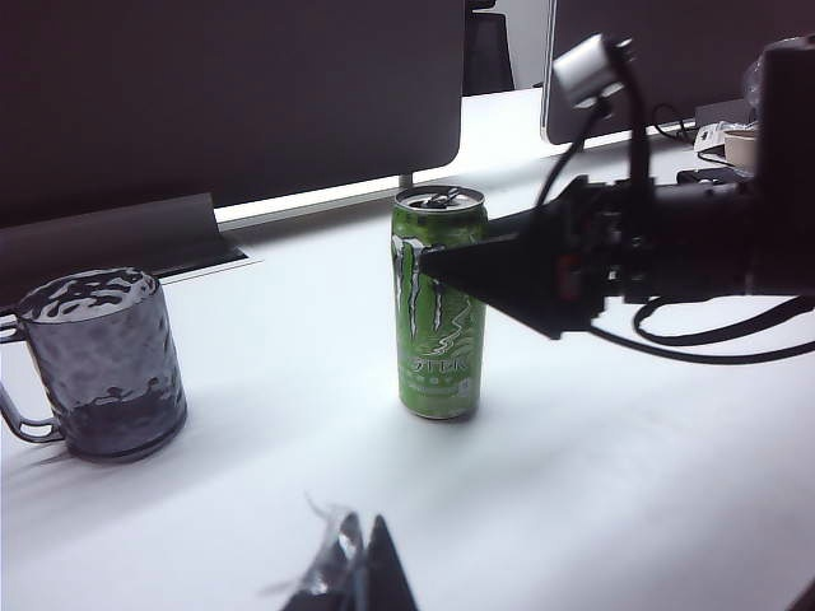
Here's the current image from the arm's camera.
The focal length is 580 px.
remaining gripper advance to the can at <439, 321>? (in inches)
9.3 in.
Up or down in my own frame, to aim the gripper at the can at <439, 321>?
Down.
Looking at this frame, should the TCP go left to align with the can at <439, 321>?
No.
